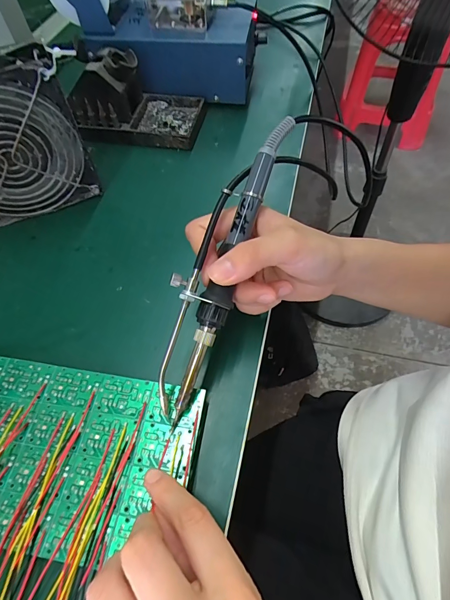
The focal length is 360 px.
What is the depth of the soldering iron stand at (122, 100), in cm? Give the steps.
Opposite edges: (67, 99), (203, 99)
Actual size across the line of sight ≈ 14.4 cm
Apparent size = 203 - 67 = 136 px
Depth = focal length · actual size / apparent size = 360 · 14.4 / 136 = 38.1 cm
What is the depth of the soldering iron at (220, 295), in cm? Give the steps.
Opposite edges: (279, 124), (173, 425)
Actual size across the line of sight ≈ 20.2 cm
Apparent size = √((279 - 173)² + (425 - 124)²) = 319 px
Depth = focal length · actual size / apparent size = 360 · 20.2 / 319 = 22.8 cm
